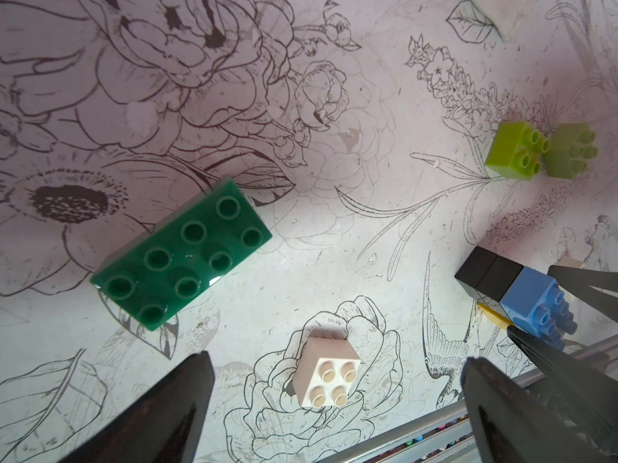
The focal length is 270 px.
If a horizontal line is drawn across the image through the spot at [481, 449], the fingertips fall above it.
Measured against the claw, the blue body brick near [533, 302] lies right.
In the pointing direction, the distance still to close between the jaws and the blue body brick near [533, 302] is 7.2 cm.
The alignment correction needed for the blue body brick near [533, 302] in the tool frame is 12.7 cm to the right and 3.7 cm down.
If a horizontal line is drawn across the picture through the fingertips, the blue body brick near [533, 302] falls above it.
